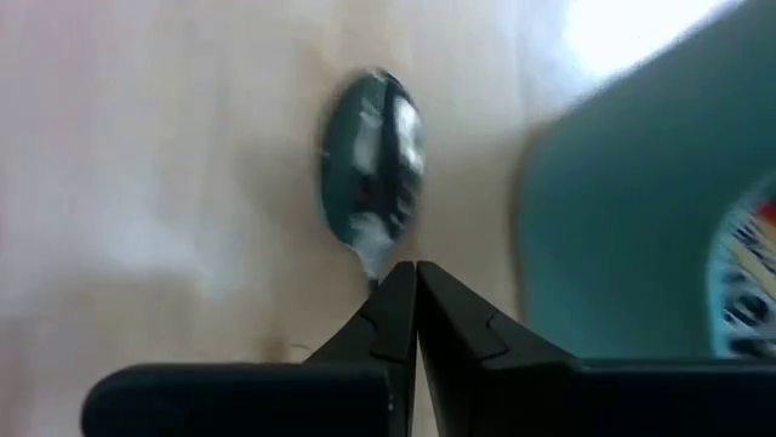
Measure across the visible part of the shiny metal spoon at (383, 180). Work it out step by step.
Real size ≈ 3.0 cm
Edge pixels: (319, 180), (422, 180)
Size in pixels = 422 − 319 = 103 px
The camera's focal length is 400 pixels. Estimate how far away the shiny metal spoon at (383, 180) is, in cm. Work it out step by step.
Distance = focal length × real size ÷ size in pixels = 400 × 3.0 ÷ 103 = 11.7 cm
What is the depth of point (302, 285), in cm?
12.2
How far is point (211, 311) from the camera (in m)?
0.114
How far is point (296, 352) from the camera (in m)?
0.120
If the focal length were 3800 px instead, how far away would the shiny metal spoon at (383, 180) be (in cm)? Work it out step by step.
Distance = focal length × real size ÷ size in pixels = 3800 × 3.0 ÷ 103 = 110.7 cm
